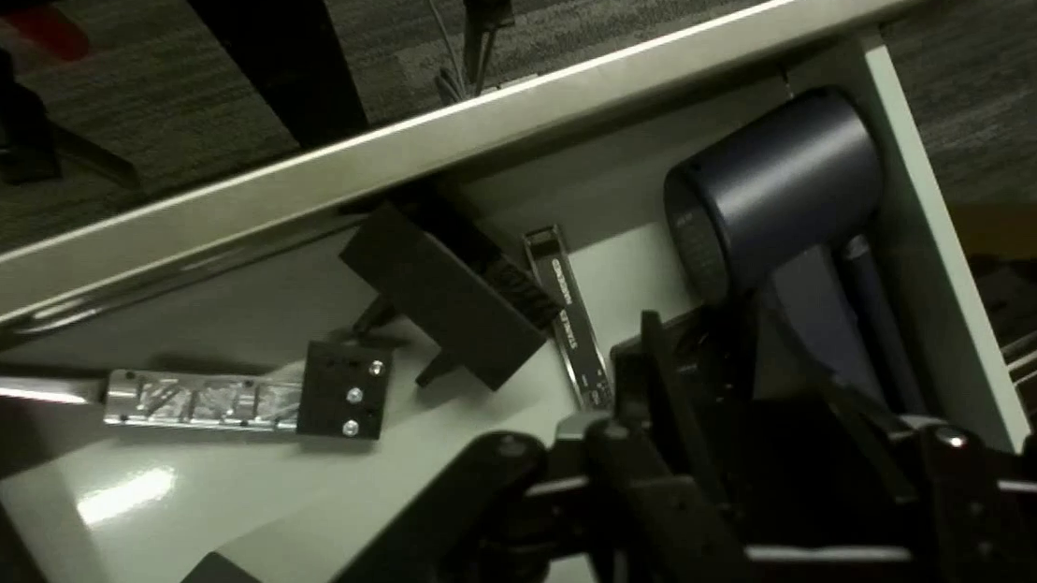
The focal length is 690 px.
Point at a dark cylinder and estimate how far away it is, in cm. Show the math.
Pixel: (777, 189)
Edge pixels: (677, 248), (871, 138)
Size in the image = sqrt((871 - 677)**2 + (248 - 138)**2) = 223 px
Actual size ~ 8.7 cm
Distance = focal length * actual size / size in the image = 690 * 8.7 / 223 = 26.9 cm
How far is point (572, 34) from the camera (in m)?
1.14
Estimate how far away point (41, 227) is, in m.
0.95
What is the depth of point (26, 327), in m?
0.24
